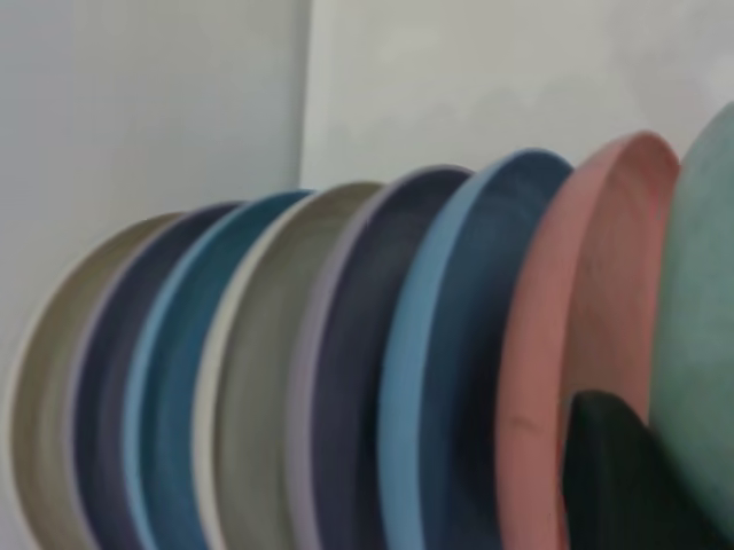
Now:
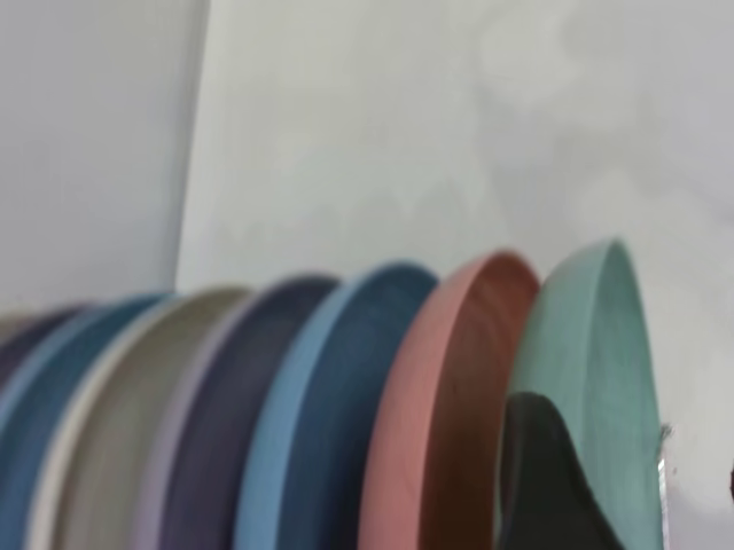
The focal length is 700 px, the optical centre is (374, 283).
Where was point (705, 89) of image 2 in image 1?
out of view
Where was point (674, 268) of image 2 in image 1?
out of view
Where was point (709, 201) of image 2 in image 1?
out of view
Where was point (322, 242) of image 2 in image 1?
[448, 144]
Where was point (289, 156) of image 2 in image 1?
[410, 59]
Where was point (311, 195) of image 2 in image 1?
[434, 97]
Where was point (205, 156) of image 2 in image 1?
[328, 67]
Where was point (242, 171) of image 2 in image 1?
[365, 79]
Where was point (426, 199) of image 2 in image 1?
[554, 91]
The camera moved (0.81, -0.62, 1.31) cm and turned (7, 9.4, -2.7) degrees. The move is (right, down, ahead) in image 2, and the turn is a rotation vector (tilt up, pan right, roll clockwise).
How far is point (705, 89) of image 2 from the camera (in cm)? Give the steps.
In image 1: out of view, so can't triangulate
Depth by eye ≈ 36.4 cm
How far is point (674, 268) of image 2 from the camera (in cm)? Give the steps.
In image 1: out of view, so can't triangulate
Depth by eye ≈ 34.8 cm
